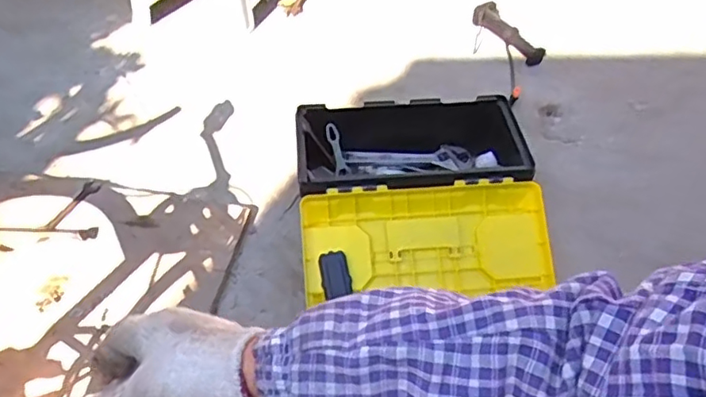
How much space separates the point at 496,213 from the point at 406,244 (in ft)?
0.603

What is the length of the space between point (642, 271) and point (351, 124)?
2.245ft

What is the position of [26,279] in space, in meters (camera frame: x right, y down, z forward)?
(-0.577, 0.142, 1.034)

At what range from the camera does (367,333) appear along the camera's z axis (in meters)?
0.359

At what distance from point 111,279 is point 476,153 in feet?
2.460

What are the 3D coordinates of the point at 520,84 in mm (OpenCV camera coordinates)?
(415, -282, 1447)

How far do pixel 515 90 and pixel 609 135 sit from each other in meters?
0.244

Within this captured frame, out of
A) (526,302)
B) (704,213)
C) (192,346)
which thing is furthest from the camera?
(704,213)

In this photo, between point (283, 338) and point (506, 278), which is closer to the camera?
point (283, 338)

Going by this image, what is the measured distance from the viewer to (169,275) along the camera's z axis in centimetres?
105.5

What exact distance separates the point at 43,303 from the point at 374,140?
0.684m

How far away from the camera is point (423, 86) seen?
1512mm

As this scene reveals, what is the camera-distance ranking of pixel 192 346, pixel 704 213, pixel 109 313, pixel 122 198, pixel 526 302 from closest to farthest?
pixel 526 302 < pixel 192 346 < pixel 109 313 < pixel 122 198 < pixel 704 213

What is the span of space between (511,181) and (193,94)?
82.3 centimetres

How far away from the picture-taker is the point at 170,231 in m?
1.112

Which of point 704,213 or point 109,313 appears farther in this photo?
point 704,213

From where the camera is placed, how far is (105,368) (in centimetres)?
44.5

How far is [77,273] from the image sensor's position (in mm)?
1044

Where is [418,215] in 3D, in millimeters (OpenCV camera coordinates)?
(119, 31, 1062)

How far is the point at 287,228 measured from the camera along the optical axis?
1.161m

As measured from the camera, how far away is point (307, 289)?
1.021 metres

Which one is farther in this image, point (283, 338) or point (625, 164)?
point (625, 164)

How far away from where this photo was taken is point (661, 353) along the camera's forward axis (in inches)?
10.70
